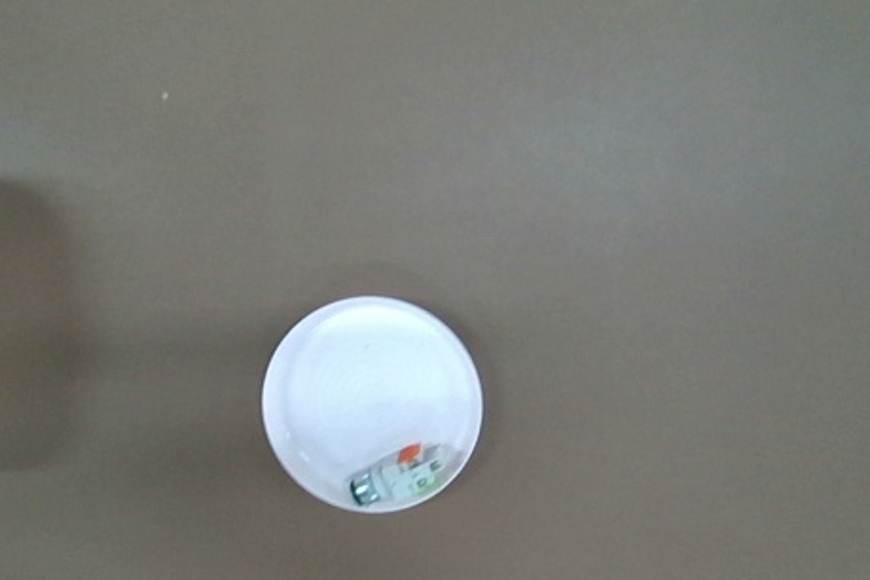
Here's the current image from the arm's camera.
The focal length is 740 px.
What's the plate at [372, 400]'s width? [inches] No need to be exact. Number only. 7
